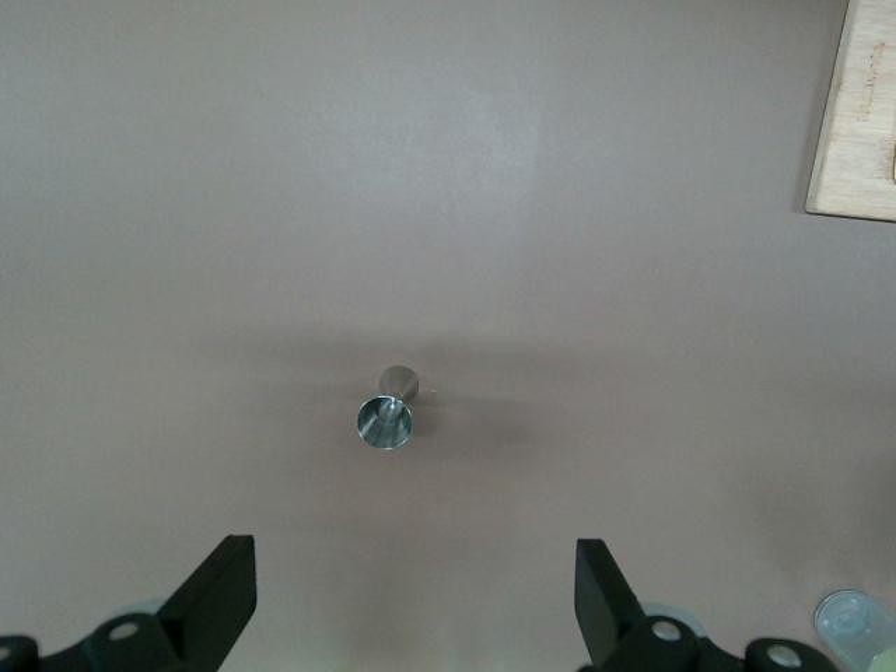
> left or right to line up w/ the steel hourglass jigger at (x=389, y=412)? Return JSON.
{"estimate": "left"}
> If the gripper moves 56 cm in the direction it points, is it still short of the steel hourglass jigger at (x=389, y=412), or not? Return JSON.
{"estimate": false}
